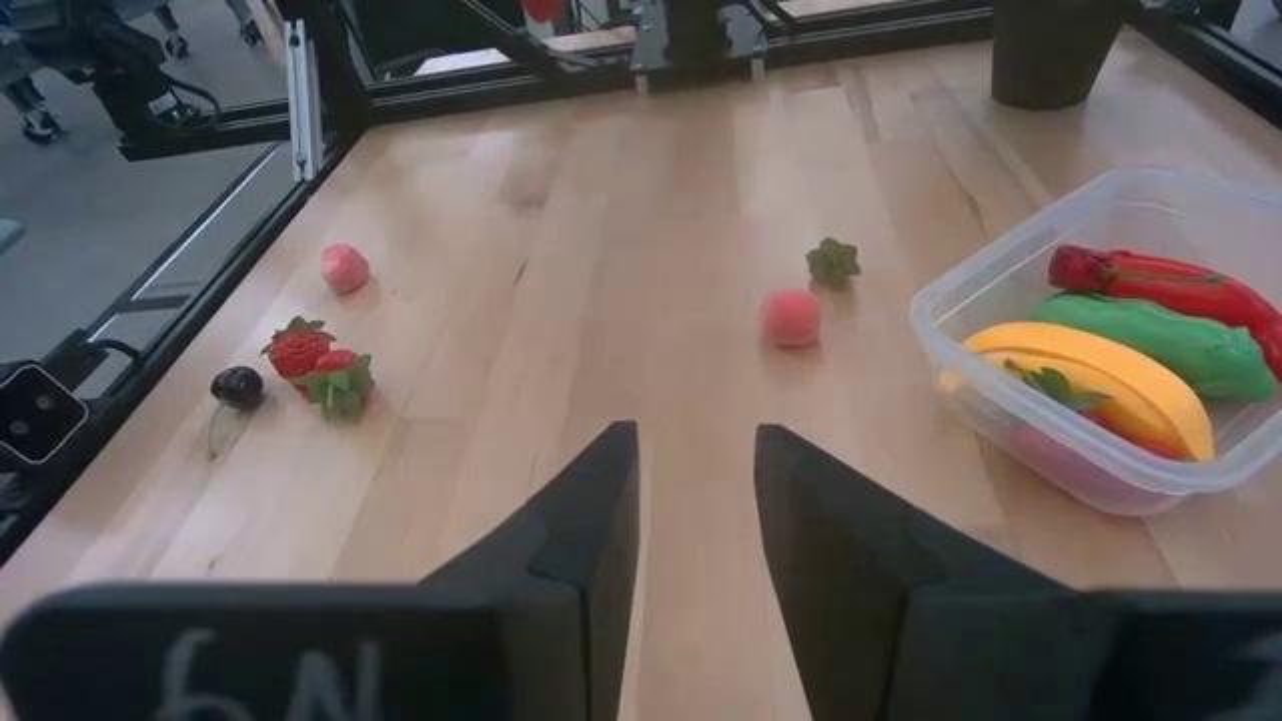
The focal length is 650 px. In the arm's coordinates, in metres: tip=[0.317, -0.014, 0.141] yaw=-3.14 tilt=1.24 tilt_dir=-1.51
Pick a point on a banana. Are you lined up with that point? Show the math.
Banana: at (1092, 385)
Going straight down, the gripper lands: below the image
Gap right in the image: about 0.153 m
Gap up in the image: about 0.115 m
Image right, in the arm's axes = (cos(yaw), sin(yaw)) = (cos(-3.14), sin(-3.14)) = (-1.000, -0.002)
Image up, in the arm's axes = (-sin(yaw), cos(yaw)) = (0.002, -1.000)
Move = gap right * image right + gap up * image up = 0.153 * (-1.000, -0.002) + 0.115 * (0.002, -1.000) = (-0.153, -0.115) m
Target = tip + move = (0.317, -0.014) + (-0.153, -0.115) = (0.164, -0.129) m
Distance to move = sqrt((-0.153)^2 + (-0.115)^2) = 0.191 m
Lined up (within 0.02 m)? 0.191 >= 0.02, so no
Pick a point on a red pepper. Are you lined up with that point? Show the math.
Red pepper: at (1122, 271)
Going straight down, the gripper lands: below the image
Gap right in the image: about 0.196 m
Gap up in the image: about 0.177 m
Image right, in the arm's axes = (cos(yaw), sin(yaw)) = (cos(-3.14), sin(-3.14)) = (-1.000, -0.002)
Image up, in the arm's axes = (-sin(yaw), cos(yaw)) = (0.002, -1.000)
Move = gap right * image right + gap up * image up = 0.196 * (-1.000, -0.002) + 0.177 * (0.002, -1.000) = (-0.196, -0.177) m
Target = tip + move = (0.317, -0.014) + (-0.196, -0.177) = (0.121, -0.191) m
Distance to move = sqrt((-0.196)^2 + (-0.177)^2) = 0.264 m
Lined up (within 0.02 m)? 0.264 >= 0.02, so no
